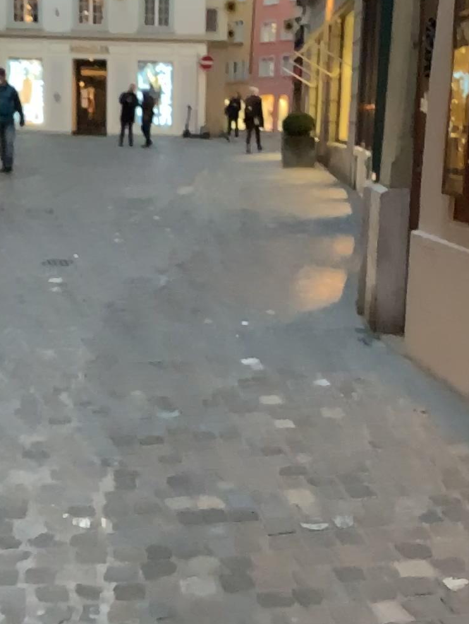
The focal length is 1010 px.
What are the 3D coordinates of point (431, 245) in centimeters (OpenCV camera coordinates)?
(89, -30, 461)

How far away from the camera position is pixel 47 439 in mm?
3601

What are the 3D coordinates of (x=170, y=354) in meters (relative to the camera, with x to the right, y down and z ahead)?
(-0.29, 0.19, 4.62)

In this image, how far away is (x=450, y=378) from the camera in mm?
4319

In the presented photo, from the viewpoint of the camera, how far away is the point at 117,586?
261cm

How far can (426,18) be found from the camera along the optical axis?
470 centimetres

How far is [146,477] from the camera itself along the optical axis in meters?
3.30

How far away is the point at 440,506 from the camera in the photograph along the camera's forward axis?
3.10 m

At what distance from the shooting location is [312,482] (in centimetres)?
328

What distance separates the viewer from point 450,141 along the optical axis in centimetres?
460

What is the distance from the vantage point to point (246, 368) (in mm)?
4433
